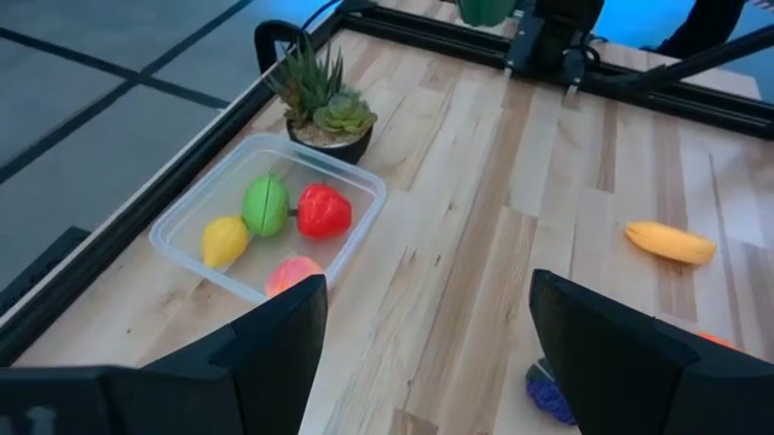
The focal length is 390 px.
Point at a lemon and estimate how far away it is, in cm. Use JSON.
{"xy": [224, 237], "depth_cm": 37.9}
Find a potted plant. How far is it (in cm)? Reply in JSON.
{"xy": [329, 115], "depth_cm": 44.6}
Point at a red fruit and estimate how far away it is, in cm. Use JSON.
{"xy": [323, 221], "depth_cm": 39.0}
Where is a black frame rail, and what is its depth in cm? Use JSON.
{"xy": [732, 112], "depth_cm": 60.4}
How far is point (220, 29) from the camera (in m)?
2.357
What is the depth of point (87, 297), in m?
0.373
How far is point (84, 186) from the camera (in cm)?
155.6
